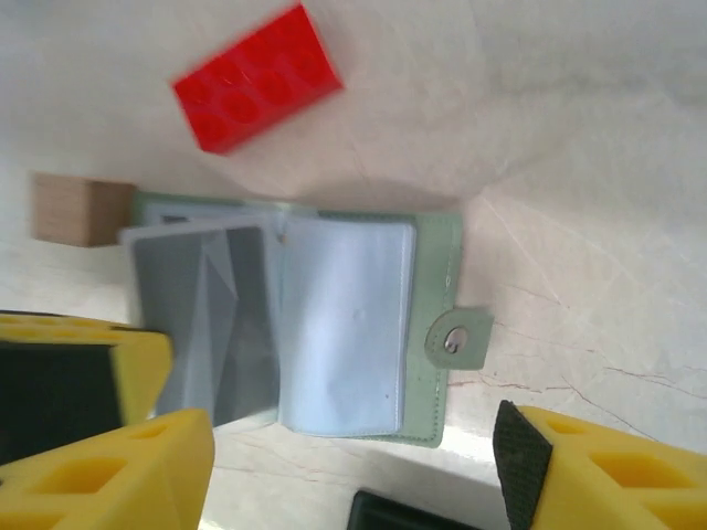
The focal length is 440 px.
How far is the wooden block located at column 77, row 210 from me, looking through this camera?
18.4 centimeters.
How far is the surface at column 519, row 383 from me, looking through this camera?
18.4 centimeters.
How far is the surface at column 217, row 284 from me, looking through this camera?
17.8 centimeters.
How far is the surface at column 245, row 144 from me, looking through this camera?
19.5 centimeters.
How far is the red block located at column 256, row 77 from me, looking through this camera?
17.0 centimeters.
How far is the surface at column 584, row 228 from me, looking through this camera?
17.0 centimeters.
